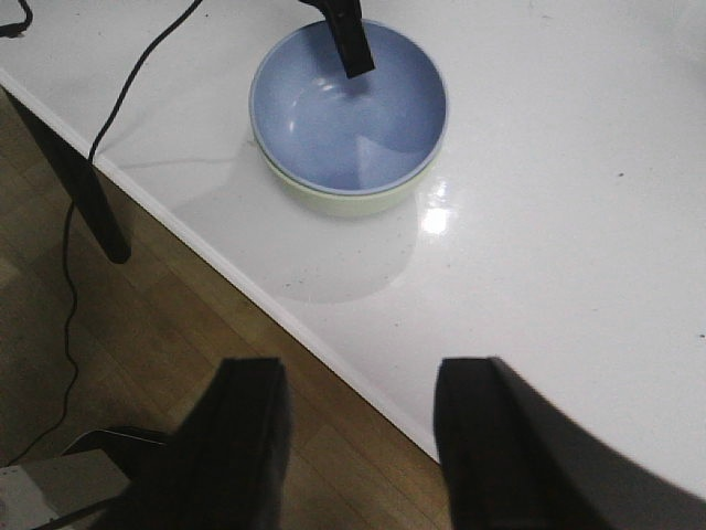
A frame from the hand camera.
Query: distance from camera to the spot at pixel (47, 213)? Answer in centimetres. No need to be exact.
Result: 128
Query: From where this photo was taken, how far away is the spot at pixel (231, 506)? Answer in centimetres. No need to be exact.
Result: 7
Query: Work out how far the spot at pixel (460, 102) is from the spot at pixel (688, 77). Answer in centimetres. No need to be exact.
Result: 22
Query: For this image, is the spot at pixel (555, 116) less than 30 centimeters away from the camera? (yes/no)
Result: no
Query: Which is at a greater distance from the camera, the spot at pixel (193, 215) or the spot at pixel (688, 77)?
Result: spot at pixel (688, 77)
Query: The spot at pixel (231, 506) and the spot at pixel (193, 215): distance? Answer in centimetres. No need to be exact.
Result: 35
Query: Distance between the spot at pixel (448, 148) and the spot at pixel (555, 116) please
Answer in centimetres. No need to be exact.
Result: 10
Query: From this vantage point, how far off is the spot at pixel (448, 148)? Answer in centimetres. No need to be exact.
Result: 45
